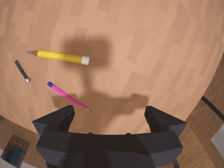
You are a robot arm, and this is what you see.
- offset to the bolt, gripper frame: Left 6.7 inches; up 1.8 inches; forward 1.8 inches
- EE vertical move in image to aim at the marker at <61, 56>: Up
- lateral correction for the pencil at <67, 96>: Left 3.1 inches
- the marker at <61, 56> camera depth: 6.0 inches
